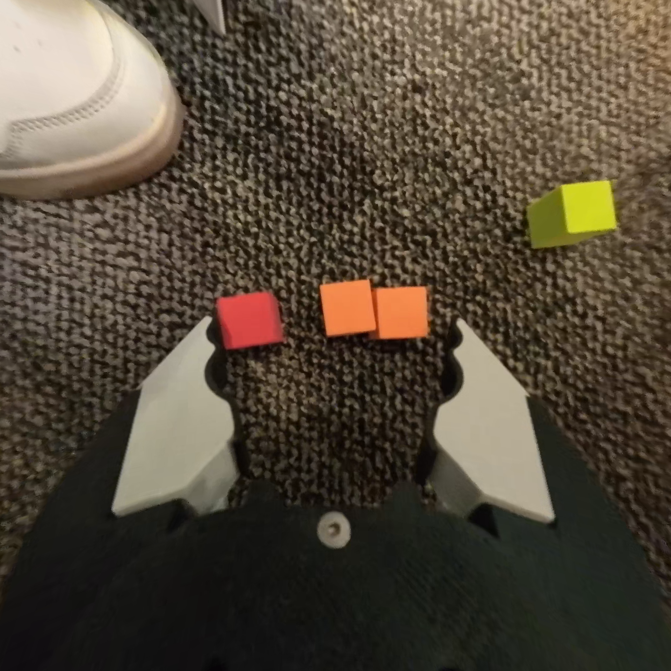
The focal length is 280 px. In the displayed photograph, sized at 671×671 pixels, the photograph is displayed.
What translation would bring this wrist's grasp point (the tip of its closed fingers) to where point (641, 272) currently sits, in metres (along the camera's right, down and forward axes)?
(0.188, -0.024, 0.020)

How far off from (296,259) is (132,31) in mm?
125

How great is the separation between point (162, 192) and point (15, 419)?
153 mm

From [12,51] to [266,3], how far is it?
0.13m

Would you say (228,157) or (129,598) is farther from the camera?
(228,157)

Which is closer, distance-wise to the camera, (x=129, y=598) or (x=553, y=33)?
(x=129, y=598)

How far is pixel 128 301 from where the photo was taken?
0.16 m

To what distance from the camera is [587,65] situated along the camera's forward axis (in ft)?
0.57

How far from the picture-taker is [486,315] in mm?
169

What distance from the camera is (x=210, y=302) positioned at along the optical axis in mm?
164

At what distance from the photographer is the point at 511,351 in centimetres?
16.9

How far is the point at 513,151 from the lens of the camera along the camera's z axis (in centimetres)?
17.1

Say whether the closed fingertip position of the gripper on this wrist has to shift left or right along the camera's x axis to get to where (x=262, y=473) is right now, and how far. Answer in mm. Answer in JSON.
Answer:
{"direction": "left", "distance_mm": 42}

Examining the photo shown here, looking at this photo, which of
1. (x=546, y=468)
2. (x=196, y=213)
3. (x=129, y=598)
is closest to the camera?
(x=129, y=598)

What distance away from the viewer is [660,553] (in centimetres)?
17.0

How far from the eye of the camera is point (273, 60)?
0.17 metres

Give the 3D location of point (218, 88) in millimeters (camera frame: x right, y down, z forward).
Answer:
(-69, -144, 165)

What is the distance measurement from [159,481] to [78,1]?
19.7cm

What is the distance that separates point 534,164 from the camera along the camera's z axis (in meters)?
0.17

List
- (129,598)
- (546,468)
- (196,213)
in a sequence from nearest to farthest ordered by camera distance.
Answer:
(129,598)
(546,468)
(196,213)

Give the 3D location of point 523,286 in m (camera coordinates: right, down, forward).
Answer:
(0.114, -0.030, 0.171)

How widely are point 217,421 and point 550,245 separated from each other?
199 mm

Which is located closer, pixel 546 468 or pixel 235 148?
pixel 546 468

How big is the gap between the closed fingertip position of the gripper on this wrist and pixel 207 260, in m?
0.08

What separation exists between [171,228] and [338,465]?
0.555ft

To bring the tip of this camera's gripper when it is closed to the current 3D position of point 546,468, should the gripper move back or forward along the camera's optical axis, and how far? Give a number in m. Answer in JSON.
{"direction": "back", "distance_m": 0.089}

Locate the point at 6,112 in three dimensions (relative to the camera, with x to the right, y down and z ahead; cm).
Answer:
(-13.6, -9.2, 11.6)
